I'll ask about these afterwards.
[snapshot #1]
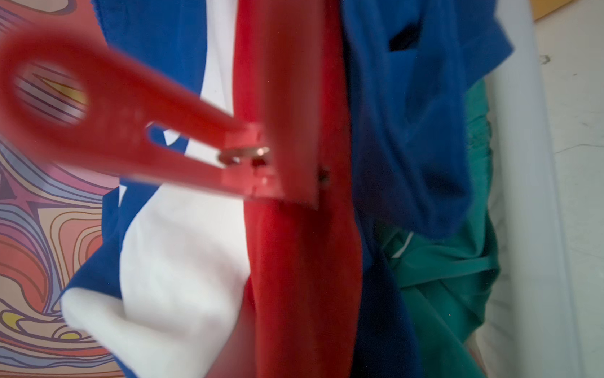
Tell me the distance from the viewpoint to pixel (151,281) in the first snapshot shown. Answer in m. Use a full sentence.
The photo places pixel (151,281) in the first snapshot shown at a depth of 0.107 m.
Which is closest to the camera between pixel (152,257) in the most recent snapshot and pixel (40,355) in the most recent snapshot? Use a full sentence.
Comparing pixel (152,257) in the most recent snapshot and pixel (40,355) in the most recent snapshot, the smaller distance from the camera belongs to pixel (152,257) in the most recent snapshot.
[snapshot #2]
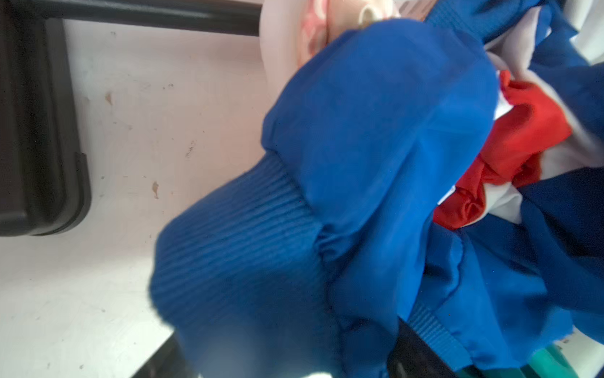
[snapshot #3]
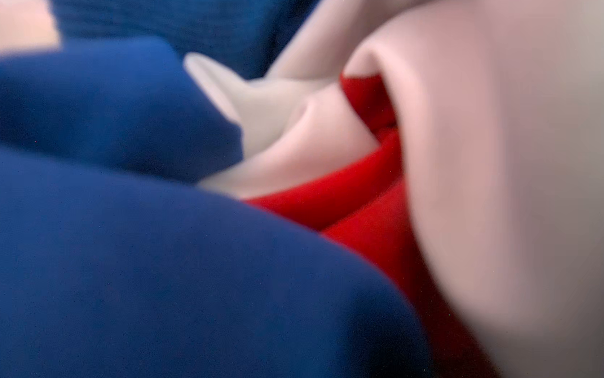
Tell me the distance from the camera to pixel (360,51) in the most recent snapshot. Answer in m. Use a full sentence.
Pixel (360,51) in the most recent snapshot appears at a camera distance of 0.067 m.
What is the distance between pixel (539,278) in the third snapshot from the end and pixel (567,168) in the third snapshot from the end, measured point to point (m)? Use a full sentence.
As the crow flies, pixel (539,278) in the third snapshot from the end to pixel (567,168) in the third snapshot from the end is 0.120 m.
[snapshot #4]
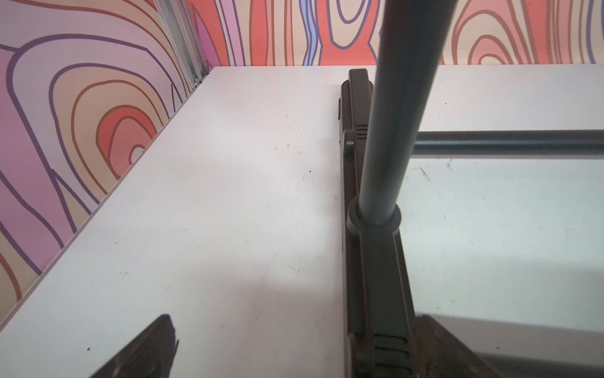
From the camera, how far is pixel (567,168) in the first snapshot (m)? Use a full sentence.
Measured from the camera, pixel (567,168) in the first snapshot is 0.158 m away.
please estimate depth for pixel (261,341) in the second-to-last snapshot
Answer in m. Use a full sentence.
Pixel (261,341) in the second-to-last snapshot sits 0.051 m from the camera.
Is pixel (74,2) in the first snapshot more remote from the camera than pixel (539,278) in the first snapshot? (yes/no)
Yes.
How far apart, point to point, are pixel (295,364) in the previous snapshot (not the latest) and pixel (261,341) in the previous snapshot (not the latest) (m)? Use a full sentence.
Measured point to point, pixel (295,364) in the previous snapshot (not the latest) and pixel (261,341) in the previous snapshot (not the latest) are 0.009 m apart.
